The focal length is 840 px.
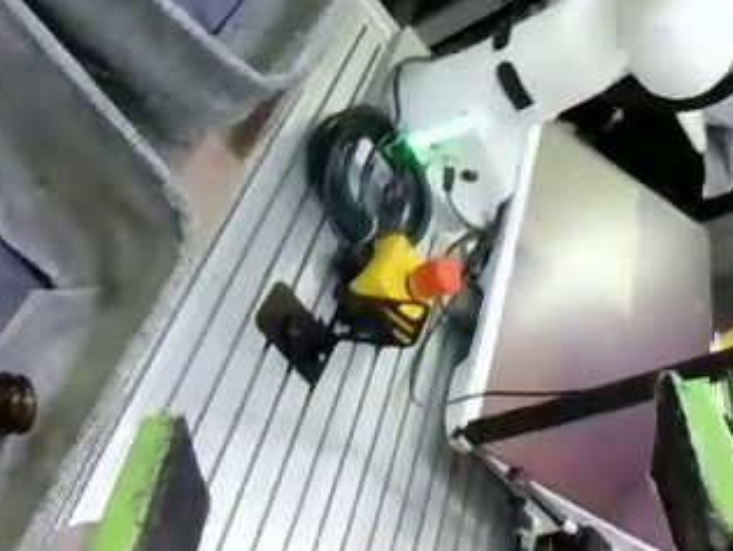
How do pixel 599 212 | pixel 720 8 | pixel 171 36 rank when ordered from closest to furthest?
pixel 171 36 → pixel 720 8 → pixel 599 212

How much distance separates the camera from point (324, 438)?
2.419 feet

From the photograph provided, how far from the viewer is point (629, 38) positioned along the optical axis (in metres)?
0.799

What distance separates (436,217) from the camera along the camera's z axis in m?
0.954

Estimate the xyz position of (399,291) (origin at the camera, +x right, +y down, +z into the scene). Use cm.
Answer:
(3.0, 1.5, 78.7)

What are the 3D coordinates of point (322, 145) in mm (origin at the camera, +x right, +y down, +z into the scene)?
(-45, -131, 847)

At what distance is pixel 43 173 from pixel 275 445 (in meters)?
0.361

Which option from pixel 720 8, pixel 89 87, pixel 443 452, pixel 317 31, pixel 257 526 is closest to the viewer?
pixel 89 87

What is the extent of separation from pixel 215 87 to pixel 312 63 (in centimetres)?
7.0

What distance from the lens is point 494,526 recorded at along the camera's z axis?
0.906 meters

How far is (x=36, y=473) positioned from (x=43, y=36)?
0.183 metres

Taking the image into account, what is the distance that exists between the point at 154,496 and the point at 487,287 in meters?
0.863

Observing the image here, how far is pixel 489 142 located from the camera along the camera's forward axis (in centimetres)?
93.9

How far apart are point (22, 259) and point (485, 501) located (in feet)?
2.129

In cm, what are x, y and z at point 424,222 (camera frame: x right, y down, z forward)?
(6.3, -5.8, 91.2)

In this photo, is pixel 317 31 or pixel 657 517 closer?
pixel 317 31

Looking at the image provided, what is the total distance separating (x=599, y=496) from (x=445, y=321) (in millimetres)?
257

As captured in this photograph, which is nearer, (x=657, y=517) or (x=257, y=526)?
(x=257, y=526)

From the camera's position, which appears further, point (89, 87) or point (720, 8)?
point (720, 8)

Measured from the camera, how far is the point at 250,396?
68.5cm

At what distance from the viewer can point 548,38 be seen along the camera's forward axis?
864mm

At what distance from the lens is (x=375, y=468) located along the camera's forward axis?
77.9 centimetres

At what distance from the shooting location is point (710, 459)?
0.120 meters
